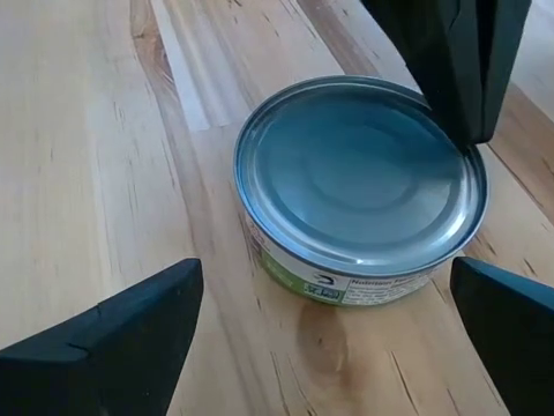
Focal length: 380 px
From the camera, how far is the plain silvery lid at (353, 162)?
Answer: Approximately 120 millimetres.
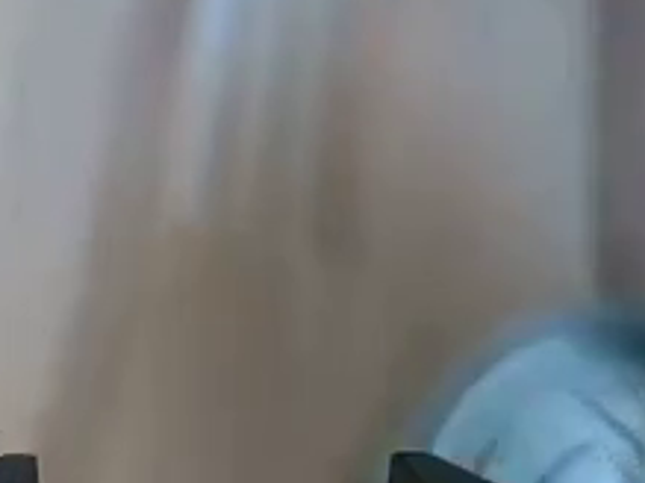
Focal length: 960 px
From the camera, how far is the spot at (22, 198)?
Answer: Approximately 170 millimetres.
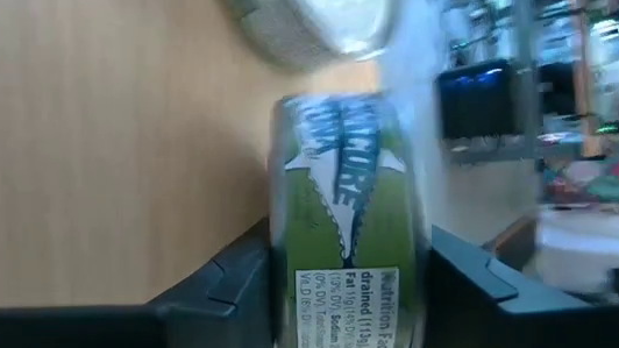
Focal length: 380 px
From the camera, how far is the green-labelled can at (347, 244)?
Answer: Approximately 76 millimetres.
